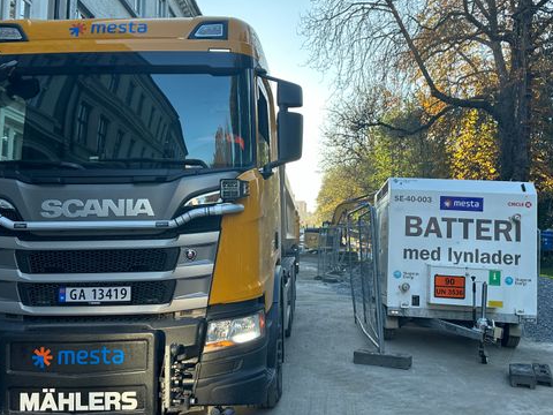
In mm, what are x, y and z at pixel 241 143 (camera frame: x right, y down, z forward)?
(-253, -462, 4440)

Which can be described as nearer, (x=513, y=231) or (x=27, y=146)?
(x=27, y=146)

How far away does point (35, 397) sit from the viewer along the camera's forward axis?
3880 mm

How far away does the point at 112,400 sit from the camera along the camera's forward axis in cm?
385

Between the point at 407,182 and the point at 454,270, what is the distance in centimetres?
138

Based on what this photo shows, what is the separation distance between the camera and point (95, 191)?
4046mm

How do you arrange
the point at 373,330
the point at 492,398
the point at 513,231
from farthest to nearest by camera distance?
the point at 373,330
the point at 513,231
the point at 492,398

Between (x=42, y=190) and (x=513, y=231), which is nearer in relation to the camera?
(x=42, y=190)

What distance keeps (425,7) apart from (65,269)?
16.9 m

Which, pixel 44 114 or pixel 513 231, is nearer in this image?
pixel 44 114

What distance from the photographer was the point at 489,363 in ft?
26.3

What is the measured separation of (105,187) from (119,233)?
0.32 m

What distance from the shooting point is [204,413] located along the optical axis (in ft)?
17.5

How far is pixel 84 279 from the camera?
158 inches

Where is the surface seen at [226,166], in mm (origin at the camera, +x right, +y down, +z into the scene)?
(-350, -287, 4313)

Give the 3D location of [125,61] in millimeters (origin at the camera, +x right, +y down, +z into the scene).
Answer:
(-1103, -1062, 4487)

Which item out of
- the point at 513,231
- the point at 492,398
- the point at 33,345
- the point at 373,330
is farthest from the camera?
the point at 373,330

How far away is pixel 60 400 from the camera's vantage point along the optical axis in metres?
3.87

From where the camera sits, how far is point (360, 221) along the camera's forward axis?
9463 millimetres

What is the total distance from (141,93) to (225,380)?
2.09 m

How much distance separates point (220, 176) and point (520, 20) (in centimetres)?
1548

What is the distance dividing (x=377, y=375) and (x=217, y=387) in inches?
140

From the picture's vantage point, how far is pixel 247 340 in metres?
4.18
